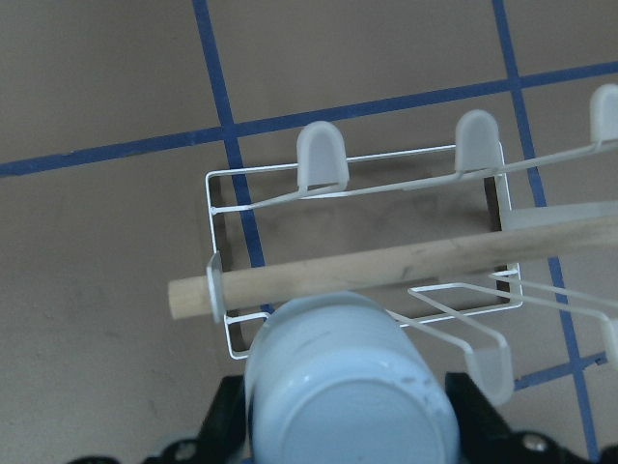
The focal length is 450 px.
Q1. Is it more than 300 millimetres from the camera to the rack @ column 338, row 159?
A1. No

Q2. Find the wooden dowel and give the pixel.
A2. column 386, row 266

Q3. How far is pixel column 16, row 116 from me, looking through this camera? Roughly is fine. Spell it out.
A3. Three hundred five millimetres

